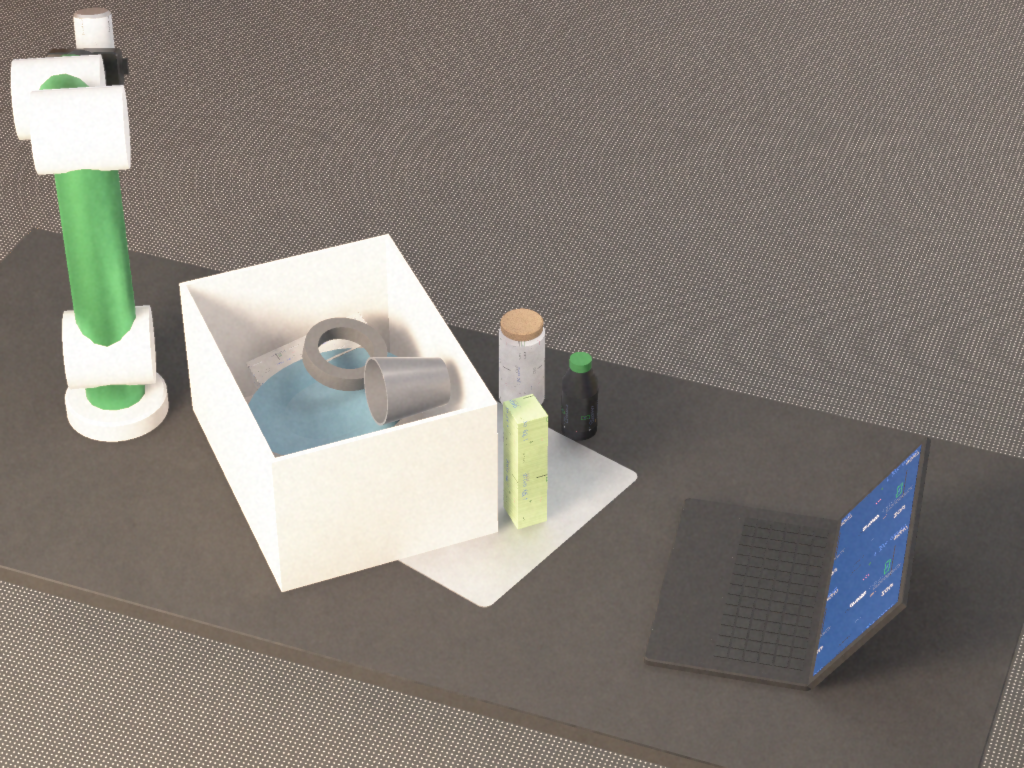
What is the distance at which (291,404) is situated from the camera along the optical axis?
3249 millimetres

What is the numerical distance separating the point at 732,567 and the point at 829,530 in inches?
5.93

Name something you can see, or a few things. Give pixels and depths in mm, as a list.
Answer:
- cup (405, 386): 3104 mm
- jar (521, 355): 3328 mm

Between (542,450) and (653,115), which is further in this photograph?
(653,115)

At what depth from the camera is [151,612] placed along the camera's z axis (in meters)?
3.10

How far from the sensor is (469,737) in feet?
12.77

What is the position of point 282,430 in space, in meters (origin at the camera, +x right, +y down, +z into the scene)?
(-0.303, 0.061, 3.201)

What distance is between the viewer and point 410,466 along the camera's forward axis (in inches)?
121.02

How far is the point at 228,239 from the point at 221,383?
6.028 ft

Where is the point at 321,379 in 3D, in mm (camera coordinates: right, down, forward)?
(-253, -6, 3215)

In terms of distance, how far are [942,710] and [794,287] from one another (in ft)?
6.45

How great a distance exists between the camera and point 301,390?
10.731 ft

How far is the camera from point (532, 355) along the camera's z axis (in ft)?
10.93

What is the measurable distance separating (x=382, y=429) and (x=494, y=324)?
160.4cm

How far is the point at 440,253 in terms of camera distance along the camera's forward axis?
4922 mm

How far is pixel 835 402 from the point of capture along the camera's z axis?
14.931 feet

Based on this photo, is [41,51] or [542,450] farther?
[41,51]

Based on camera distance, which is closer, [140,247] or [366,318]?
[366,318]
